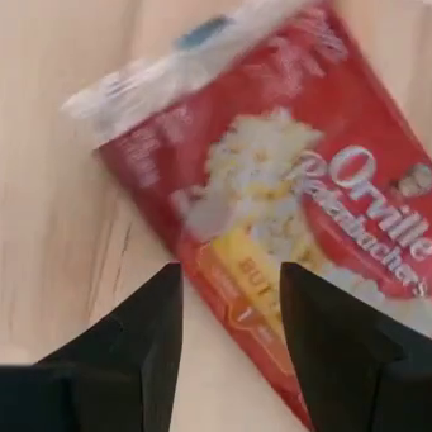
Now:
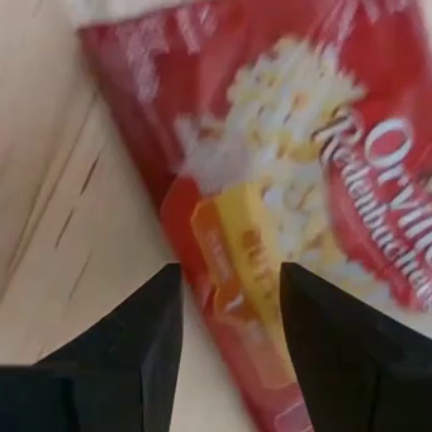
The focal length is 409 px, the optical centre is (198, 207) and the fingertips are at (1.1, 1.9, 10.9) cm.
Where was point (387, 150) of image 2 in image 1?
[351, 172]
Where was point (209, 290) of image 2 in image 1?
[224, 307]
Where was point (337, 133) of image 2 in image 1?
[303, 170]
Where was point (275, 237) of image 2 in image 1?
[268, 260]
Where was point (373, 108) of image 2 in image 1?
[332, 142]
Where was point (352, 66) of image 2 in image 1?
[307, 116]
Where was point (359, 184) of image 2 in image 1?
[332, 204]
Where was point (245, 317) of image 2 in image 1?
[256, 323]
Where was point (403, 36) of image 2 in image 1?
[350, 78]
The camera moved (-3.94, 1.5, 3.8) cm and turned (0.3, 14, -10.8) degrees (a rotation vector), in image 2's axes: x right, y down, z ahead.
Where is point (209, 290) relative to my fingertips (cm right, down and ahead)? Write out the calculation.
In image 1: (224, 307)
Lens distortion: small
Corrected for the turn = (224, 307) rotated by (-0.3, -14, 10.8) degrees = (104, 305)
Parallax in x = 104 − 209 = -105 px
Pixels from centre = 104 − 198 = -94 px
Depth = (focal length × move right − pixels from centre × move ahead) / parallax = (409 × (-3.94) − (-94) × 3.8) / (-105) = (-1611.46 − (-357.2)) / (-105) = -1254.26 / (-105) = 11.9 cm
Right of the camera = (x − centre x) × depth / focal length = (209 − 198) × 11.9 / 409 = 0.3 cm
Down from the camera = (y − centre y) × depth / focal length = (290 − 207) × 11.9 / 409 = 2.4 cm
Offset = (right, down, depth) − fingertips = (0.3, 2.4, 11.9) − (1.1, 1.9, 10.9) = (-0.8, 0.5, 1.0) cm
Would the fingertips close on that exact spot? maybe
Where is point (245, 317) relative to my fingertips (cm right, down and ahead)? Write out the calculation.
In image 1: (256, 323)
Lens distortion: small
Corrected for the turn = (256, 323) rotated by (-0.3, -14, 10.8) degrees = (133, 325)
Parallax in x = 133 − 245 = -112 px
Pixels from centre = 133 − 198 = -65 px
Depth = (focal length × move right − pixels from centre × move ahead) / parallax = (409 × (-3.94) − (-65) × 3.8) / (-112) = (-1611.46 − (-247)) / (-112) = -1364.46 / (-112) = 12.2 cm
Right of the camera = (x − centre x) × depth / focal length = (245 − 198) × 12.2 / 409 = 1.4 cm
Down from the camera = (y − centre y) × depth / focal length = (317 − 207) × 12.2 / 409 = 3.3 cm
Offset = (right, down, depth) − fingertips = (1.4, 3.3, 12.2) − (1.1, 1.9, 10.9) = (0.3, 1.4, 1.3) cm
Would the fingertips close on that exact spot? maybe
